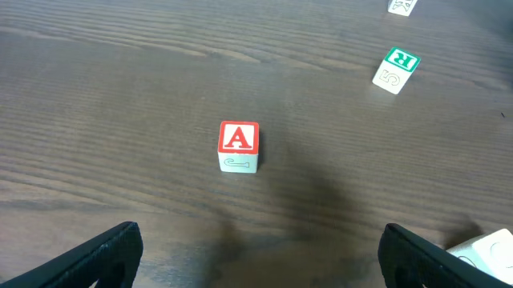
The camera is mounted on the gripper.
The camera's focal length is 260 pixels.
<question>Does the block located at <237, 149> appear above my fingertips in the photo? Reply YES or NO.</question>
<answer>YES</answer>
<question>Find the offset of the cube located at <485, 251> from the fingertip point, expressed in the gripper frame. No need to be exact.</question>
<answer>142 millimeters to the right / 58 millimeters down / 44 millimeters forward</answer>
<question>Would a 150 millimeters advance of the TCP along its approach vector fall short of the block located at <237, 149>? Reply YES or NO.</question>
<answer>NO</answer>
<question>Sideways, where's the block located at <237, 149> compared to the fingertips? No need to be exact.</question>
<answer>15 millimeters to the left</answer>
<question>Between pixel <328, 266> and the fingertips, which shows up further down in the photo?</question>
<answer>pixel <328, 266></answer>
